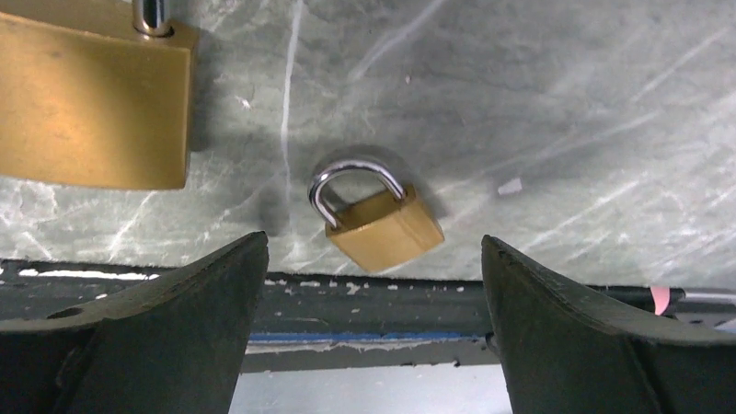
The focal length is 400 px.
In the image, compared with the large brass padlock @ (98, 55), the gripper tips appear lower.
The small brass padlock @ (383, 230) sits 8 mm from the gripper's fingertips.
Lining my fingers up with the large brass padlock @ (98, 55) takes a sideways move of 51 mm to the left.
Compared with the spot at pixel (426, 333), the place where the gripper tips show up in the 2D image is higher.
